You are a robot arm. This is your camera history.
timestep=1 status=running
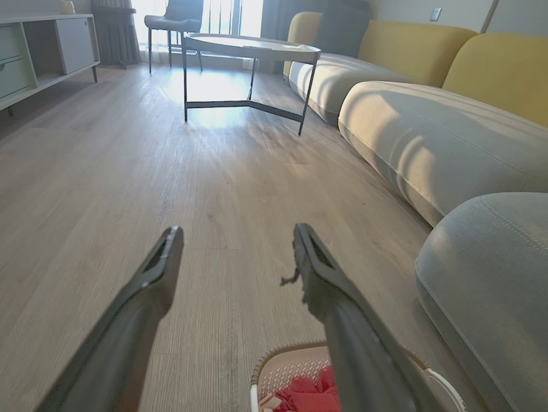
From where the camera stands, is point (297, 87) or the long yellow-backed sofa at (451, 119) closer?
the long yellow-backed sofa at (451, 119)
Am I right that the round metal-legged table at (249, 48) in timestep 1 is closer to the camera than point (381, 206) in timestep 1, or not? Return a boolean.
false
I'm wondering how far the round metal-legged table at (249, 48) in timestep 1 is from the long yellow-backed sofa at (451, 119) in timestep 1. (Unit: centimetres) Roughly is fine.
102 centimeters
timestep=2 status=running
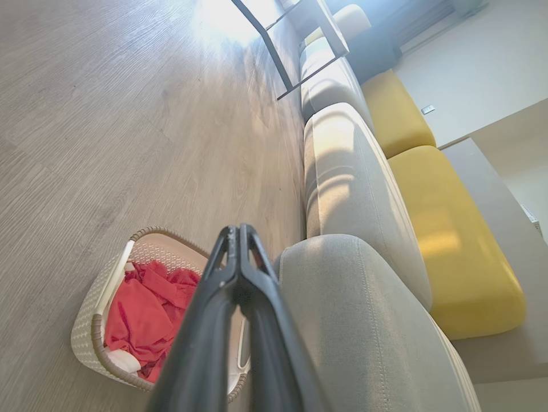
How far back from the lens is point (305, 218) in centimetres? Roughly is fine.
131 centimeters
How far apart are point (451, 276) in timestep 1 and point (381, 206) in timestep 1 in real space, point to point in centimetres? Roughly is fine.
57 centimeters
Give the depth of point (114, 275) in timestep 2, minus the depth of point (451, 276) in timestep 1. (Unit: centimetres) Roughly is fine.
-24 centimeters
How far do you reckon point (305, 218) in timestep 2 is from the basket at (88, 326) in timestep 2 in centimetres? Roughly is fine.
105 centimeters
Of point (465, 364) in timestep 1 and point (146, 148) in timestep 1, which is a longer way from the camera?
point (146, 148) in timestep 1
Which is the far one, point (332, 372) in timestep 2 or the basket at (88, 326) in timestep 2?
point (332, 372) in timestep 2
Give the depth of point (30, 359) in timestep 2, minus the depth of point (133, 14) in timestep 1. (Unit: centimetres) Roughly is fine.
-237 centimeters
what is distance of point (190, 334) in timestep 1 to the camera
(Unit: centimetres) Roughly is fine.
60 centimeters
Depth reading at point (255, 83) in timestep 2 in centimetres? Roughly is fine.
149 centimeters
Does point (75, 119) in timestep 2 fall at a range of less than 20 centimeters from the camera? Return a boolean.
false
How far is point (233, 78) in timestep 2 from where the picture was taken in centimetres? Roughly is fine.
130 centimeters
